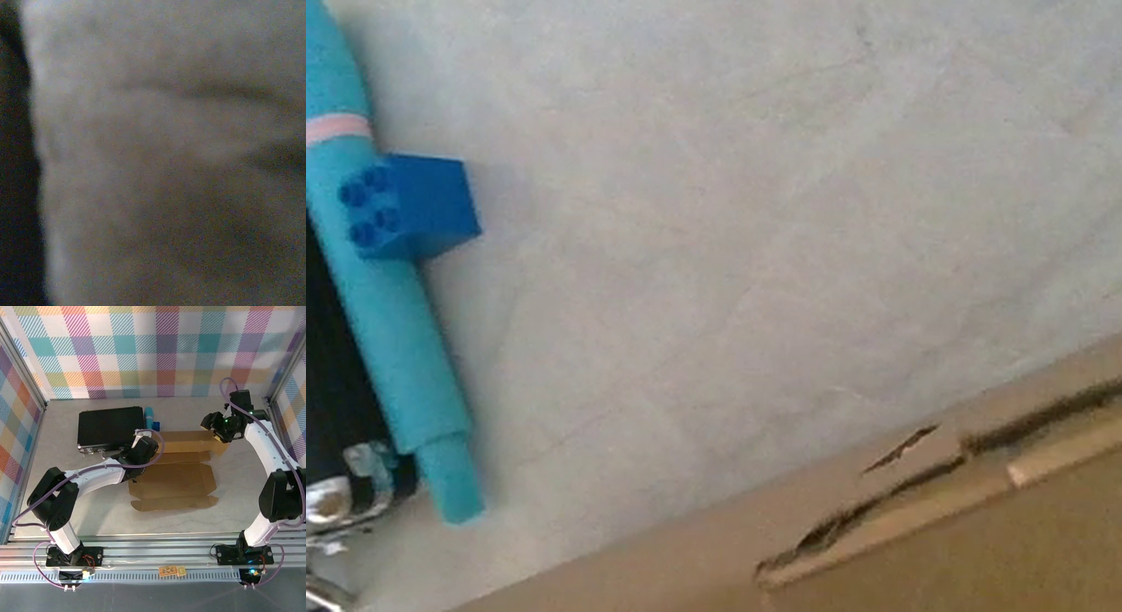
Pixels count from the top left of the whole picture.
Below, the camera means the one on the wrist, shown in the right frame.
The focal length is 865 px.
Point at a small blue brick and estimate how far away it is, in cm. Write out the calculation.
Pixel: (412, 207)
Opposite edges: (343, 218), (470, 195)
Span in the image = sqrt((470 - 343)^2 + (218 - 195)^2) = 129 px
Physical span: about 5.0 cm
Depth = focal length * physical span / span in the image = 865 * 5.0 / 129 = 33.5 cm
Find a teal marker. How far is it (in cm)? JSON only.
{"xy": [401, 343], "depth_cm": 35.0}
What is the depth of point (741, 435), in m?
0.294
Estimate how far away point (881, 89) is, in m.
0.250
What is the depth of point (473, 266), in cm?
35.8
